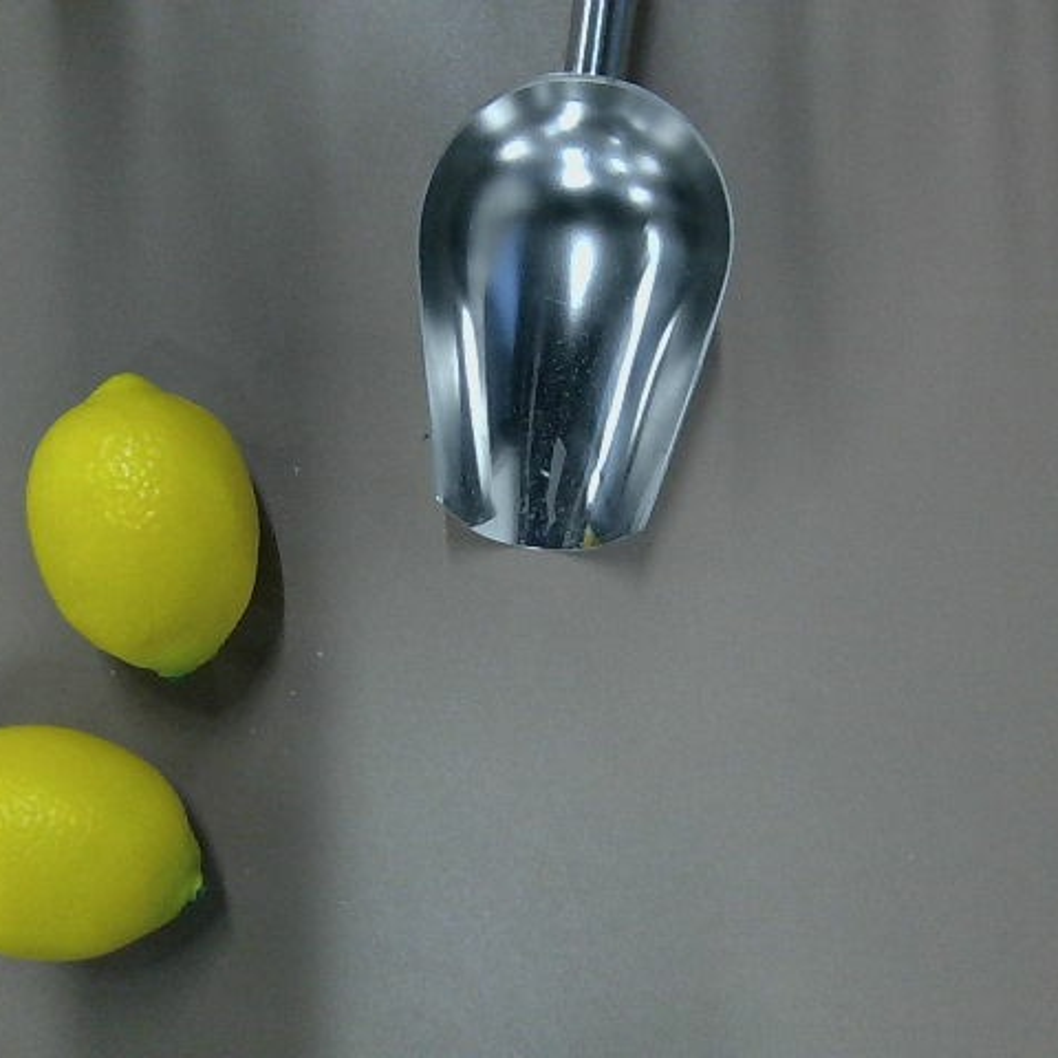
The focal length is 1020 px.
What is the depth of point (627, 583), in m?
0.361
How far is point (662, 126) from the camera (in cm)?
30.7
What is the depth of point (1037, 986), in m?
0.371
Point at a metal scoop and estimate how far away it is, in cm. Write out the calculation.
Position in the image: (576, 214)
Edge pixels: (422, 274), (726, 274)
Apparent span = 726 − 422 = 304 px
Actual span ≈ 9.6 cm
Depth = focal length × actual span / apparent span = 1020 × 9.6 / 304 = 32.2 cm
